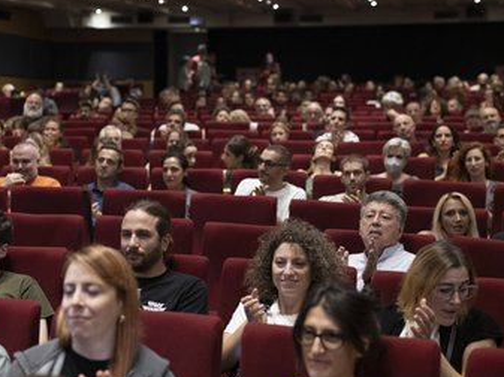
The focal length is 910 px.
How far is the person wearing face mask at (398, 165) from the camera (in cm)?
578.9
